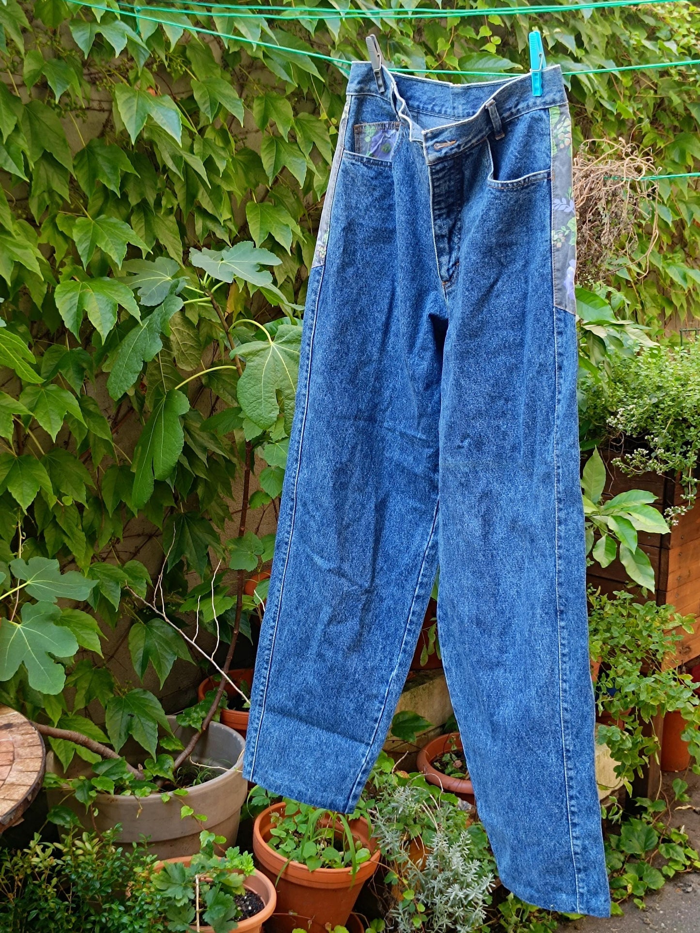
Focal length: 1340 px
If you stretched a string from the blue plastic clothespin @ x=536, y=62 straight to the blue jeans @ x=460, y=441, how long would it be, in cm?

approximately 41.9 centimetres

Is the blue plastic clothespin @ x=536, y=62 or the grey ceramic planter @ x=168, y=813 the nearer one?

the blue plastic clothespin

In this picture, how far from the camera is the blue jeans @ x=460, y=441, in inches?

approximately 59.5 inches

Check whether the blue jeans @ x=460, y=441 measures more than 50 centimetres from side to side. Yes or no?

no

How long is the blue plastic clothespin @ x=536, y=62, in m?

approximately 0.072 metres

